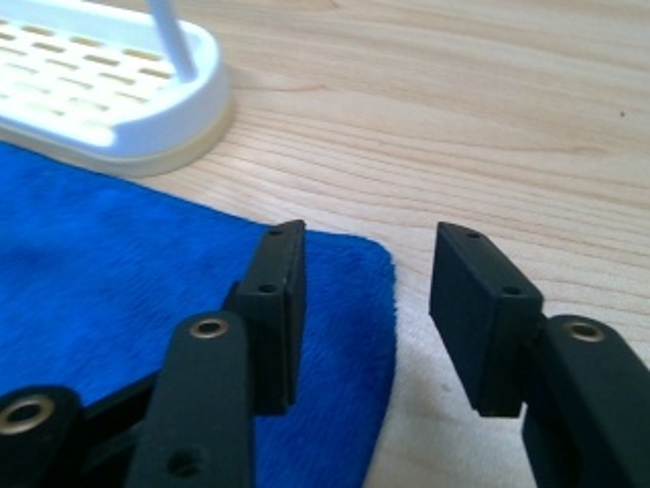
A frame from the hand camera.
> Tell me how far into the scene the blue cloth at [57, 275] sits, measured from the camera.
14.5 centimetres
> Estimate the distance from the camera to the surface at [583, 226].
14.3 centimetres
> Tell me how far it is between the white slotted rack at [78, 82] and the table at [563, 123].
19.9 centimetres
